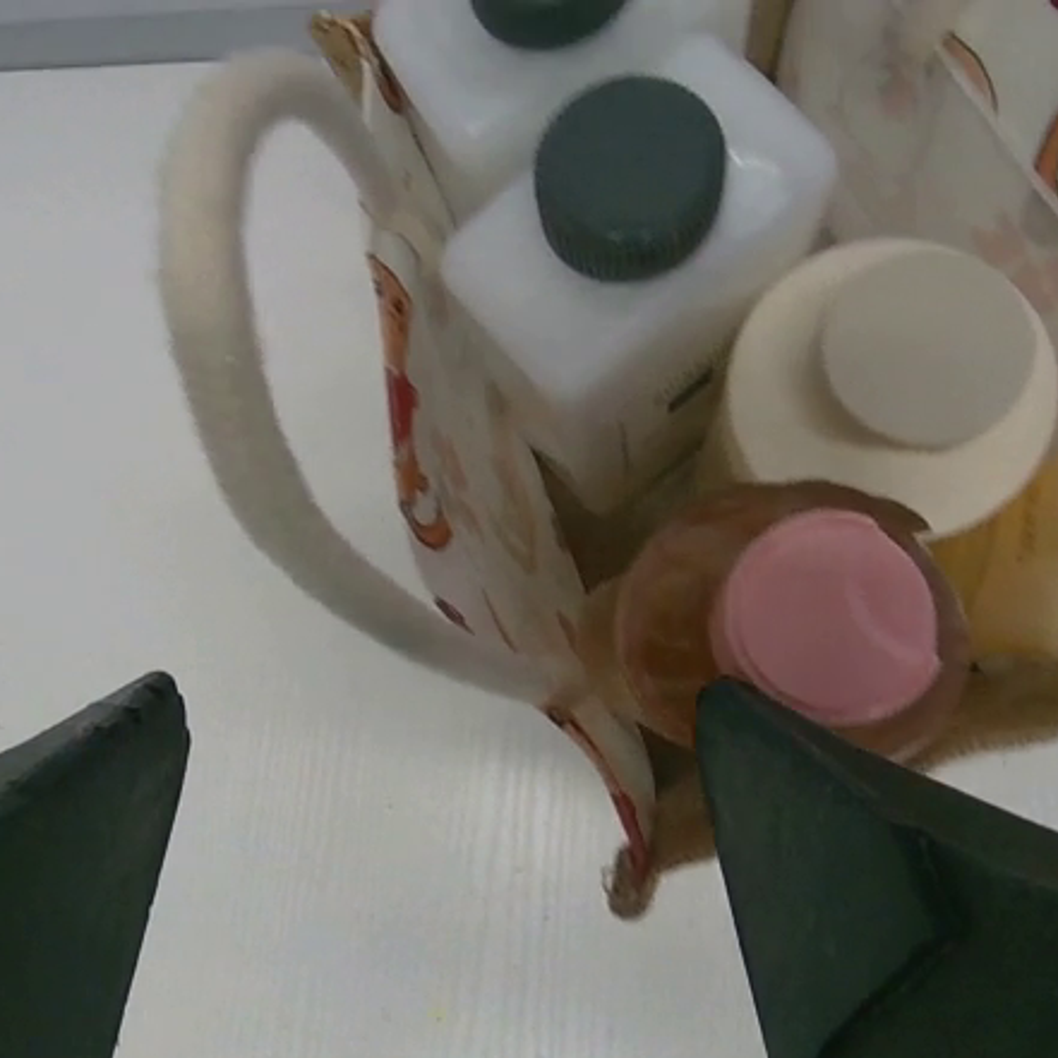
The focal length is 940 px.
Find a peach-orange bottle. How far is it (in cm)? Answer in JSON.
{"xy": [800, 588], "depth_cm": 13.5}
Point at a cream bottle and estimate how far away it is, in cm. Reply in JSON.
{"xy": [891, 370], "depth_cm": 18.0}
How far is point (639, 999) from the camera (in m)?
0.325
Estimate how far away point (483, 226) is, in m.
0.190
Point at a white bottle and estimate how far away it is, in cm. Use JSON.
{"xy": [608, 274], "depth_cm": 17.9}
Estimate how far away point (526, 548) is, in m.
0.285
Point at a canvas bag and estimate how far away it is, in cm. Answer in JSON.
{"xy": [507, 550], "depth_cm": 26.4}
